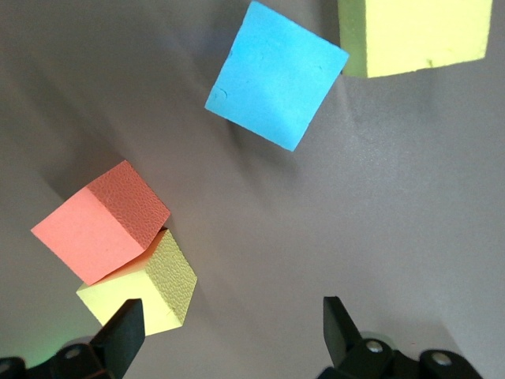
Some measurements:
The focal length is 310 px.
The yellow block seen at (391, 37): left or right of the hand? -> Right
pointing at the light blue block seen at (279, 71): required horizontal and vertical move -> 2.5 cm right, 12.4 cm up
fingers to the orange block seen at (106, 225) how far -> Roughly 10.7 cm
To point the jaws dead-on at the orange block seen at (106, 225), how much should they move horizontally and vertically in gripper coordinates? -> 9.0 cm left, 3.1 cm up
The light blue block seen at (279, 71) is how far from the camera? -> Roughly 16.6 cm
